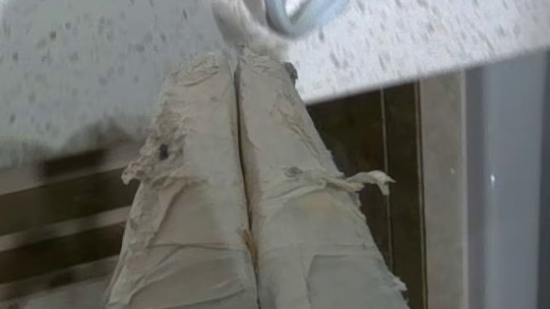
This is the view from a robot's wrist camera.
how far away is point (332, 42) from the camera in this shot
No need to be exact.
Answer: Roughly 25 centimetres from the viewpoint.
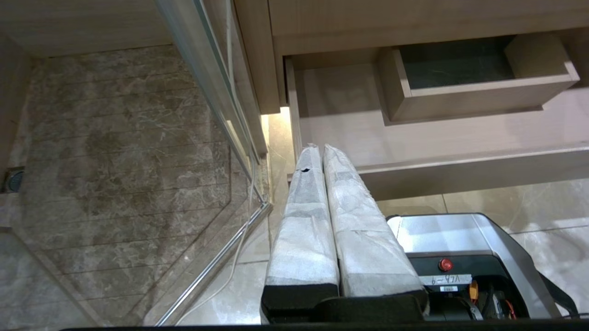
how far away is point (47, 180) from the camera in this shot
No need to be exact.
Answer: Roughly 101 centimetres from the viewpoint.
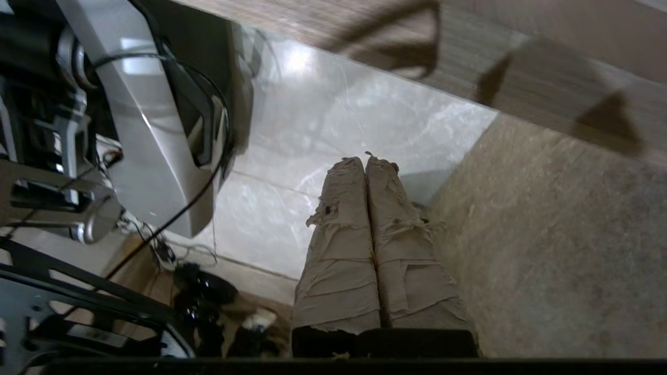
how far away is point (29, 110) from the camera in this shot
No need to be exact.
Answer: Roughly 55 centimetres from the viewpoint.
